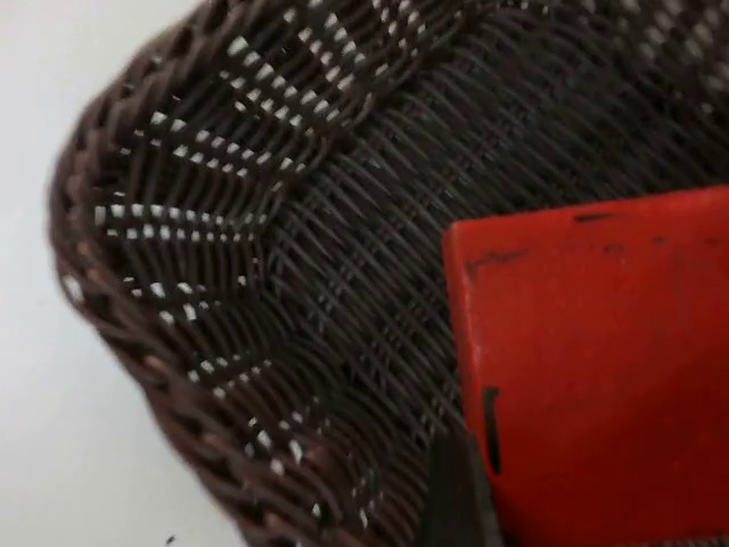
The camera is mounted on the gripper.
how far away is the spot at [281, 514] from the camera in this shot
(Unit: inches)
6.3 inches.
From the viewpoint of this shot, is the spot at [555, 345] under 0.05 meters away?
Nope.
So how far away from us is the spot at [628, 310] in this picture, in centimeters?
9.7 centimeters.
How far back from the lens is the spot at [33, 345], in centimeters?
24.0 centimeters.
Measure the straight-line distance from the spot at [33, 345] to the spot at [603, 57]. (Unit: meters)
0.207 meters.
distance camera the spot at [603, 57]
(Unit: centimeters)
21.0 centimeters.
